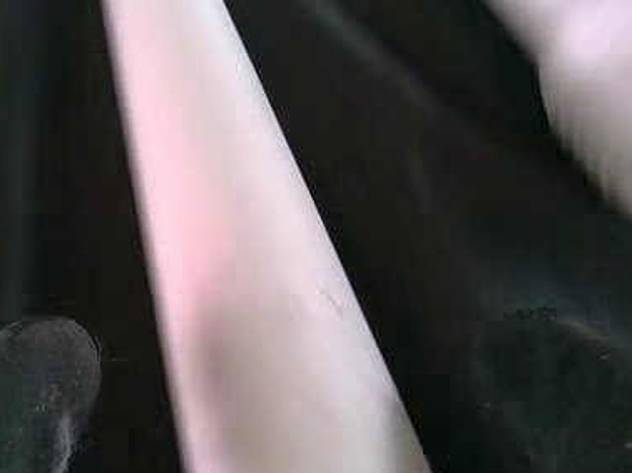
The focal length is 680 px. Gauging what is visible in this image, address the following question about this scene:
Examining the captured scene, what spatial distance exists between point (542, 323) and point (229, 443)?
5.0 cm

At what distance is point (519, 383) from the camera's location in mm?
87

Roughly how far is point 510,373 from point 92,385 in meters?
0.061

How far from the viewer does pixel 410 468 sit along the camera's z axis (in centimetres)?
10.2

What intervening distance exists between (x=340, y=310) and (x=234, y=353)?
2.0 centimetres

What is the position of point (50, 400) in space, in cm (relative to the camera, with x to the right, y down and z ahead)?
(-3.2, 2.0, 7.8)

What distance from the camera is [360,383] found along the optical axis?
110 mm

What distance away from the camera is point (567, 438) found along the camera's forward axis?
3.03 inches

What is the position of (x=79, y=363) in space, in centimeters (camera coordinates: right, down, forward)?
(-3.4, 1.8, 9.2)

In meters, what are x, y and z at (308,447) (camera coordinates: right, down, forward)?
(-0.001, 0.032, 0.103)

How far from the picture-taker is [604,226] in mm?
138

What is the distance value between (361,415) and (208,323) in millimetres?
33

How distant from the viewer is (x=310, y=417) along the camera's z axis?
106 mm

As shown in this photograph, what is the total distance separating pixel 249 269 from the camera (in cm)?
12.5

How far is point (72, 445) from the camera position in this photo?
3.52 inches

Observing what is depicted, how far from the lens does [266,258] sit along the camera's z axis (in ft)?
0.415
